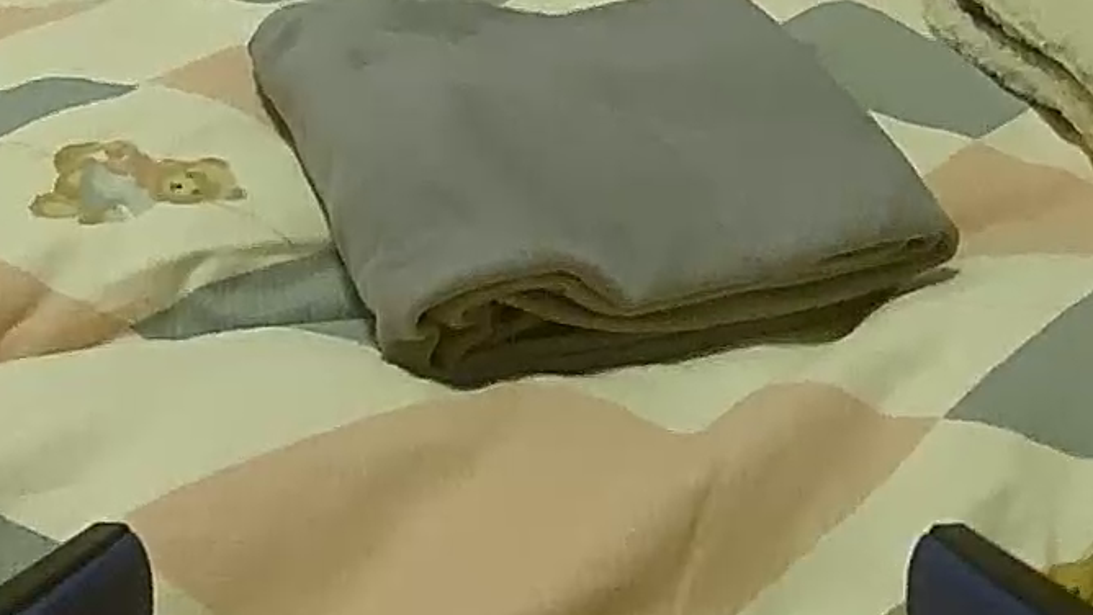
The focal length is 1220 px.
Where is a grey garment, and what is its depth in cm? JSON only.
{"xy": [591, 166], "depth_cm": 41.7}
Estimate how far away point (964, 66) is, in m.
0.604
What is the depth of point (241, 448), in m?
0.303
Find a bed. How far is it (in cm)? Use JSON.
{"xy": [557, 507], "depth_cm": 30.6}
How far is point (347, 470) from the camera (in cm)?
30.5
